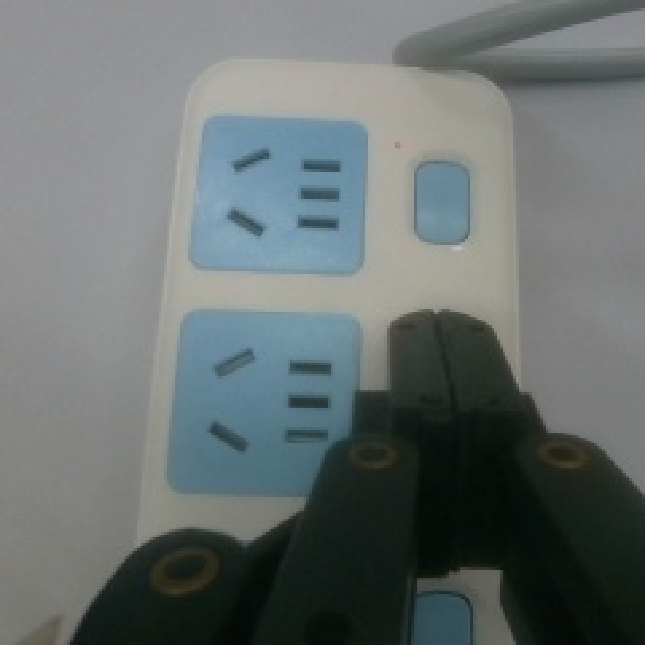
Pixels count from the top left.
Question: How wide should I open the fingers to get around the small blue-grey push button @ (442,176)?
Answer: approximately 1.1 cm

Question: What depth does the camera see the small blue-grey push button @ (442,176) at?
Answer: approximately 12.2 cm

